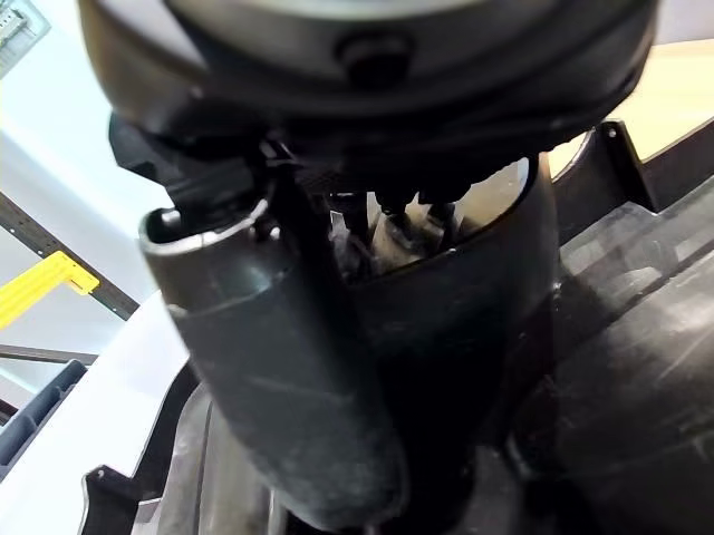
(1) Quick one: depth of the point at x=636, y=341? (in centimetres) Leave out the unit.
Solution: 12.1
(2) depth of the point at x=614, y=245
(in centimetres) Leave out the unit.
Solution: 14.3
(3) What distance separates the point at x=686, y=308 from the camera? (in centimetres) Leave out the unit.
Solution: 12.8
(4) How far is the point at x=627, y=389 from where the picture was taken? (in centimetres) Leave out the unit.
Solution: 10.8
(5) distance the point at x=636, y=341 and the point at x=614, y=245
(in centimetres) Leave out the unit.
Solution: 4.4
(6) Measure the point at x=686, y=308 to the point at x=627, y=389, straight line. (in centimetres) Leave out the unit.
Solution: 5.0
(7) Judging by depth only, is the point at x=343, y=353 nearer to the viewer than the point at x=445, y=261? Yes or no?
Solution: Yes
